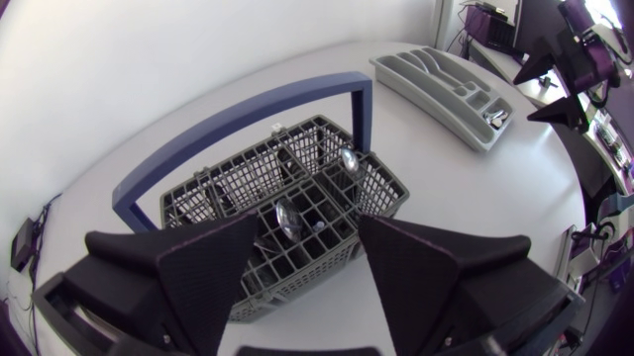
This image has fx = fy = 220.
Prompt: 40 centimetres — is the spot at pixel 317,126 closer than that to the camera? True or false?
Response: true

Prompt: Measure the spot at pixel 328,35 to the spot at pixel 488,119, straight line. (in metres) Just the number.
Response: 0.583

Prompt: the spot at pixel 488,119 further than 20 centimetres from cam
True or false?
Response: true

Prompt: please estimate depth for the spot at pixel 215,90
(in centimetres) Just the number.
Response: 57.4

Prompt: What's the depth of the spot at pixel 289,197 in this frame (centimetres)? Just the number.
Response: 19.7

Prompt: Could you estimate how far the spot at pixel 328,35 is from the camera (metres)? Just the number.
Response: 0.703

